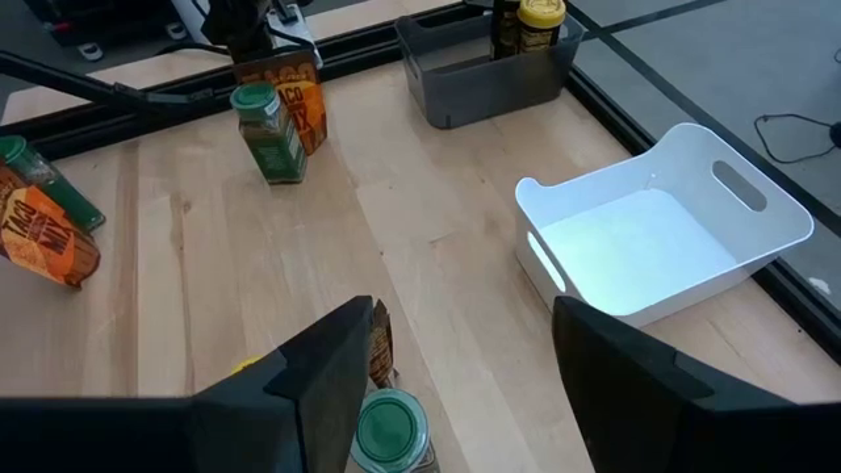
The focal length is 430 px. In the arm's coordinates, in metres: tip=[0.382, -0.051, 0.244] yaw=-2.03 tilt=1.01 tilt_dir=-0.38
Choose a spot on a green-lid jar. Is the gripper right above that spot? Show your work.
Green-lid jar: pixel (389, 431)
Where the gripper would land: (480, 469)
Gap right in the picture ~ -0.046 m
Gap up in the picture ~ 0.003 m
Picture right, in the arm's axes = (cos(yaw), sin(yaw)) = (cos(-2.03), sin(-2.03)) = (-0.443, -0.896)
Picture up, in the arm's axes = (-sin(yaw), cos(yaw)) = (0.896, -0.443)
Move = gap right * picture right + gap up * picture up = -0.046 * (-0.443, -0.896) + 0.003 * (0.896, -0.443) = (0.023, 0.040) m
Target = tip + move = (0.382, -0.051) + (0.023, 0.040) = (0.405, -0.011) m
Length of the move = sqrt(0.023**2 + 0.040**2) = 0.046 m
Lined up (within 0.02 m)? 0.046 >= 0.02, so no
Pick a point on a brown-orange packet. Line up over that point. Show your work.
Brown-orange packet: pixel (381, 344)
Where the gripper would land: (480, 469)
Gap right in the picture ~ -0.057 m
Gap up in the picture ~ 0.058 m
Picture right, in the arm's axes = (cos(yaw), sin(yaw)) = (cos(-2.03), sin(-2.03)) = (-0.443, -0.896)
Picture up, in the arm's axes = (-sin(yaw), cos(yaw)) = (0.896, -0.443)
Move = gap right * picture right + gap up * picture up = -0.057 * (-0.443, -0.896) + 0.058 * (0.896, -0.443) = (0.077, 0.025) m
Target = tip + move = (0.382, -0.051) + (0.077, 0.025) = (0.459, -0.026) m
Length of the move = sqrt(0.077**2 + 0.025**2) = 0.081 m
Lined up before moving (within 0.02 m)? 0.081 >= 0.02, so no
